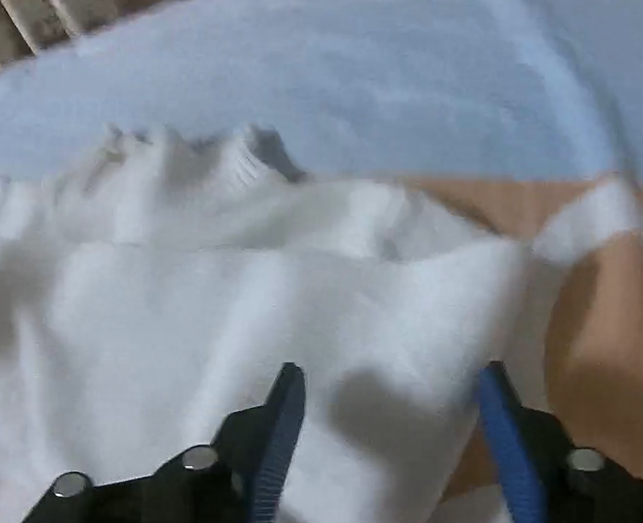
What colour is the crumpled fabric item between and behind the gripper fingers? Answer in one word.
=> White
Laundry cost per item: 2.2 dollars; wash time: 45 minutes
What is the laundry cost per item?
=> The laundry cost per item is 2.2 dollars.
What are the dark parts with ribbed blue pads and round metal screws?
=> They are the fingers of a gripper.
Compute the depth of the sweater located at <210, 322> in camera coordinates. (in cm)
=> 16.1 centimeters
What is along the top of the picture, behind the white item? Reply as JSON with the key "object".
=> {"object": "light blue cloth"}
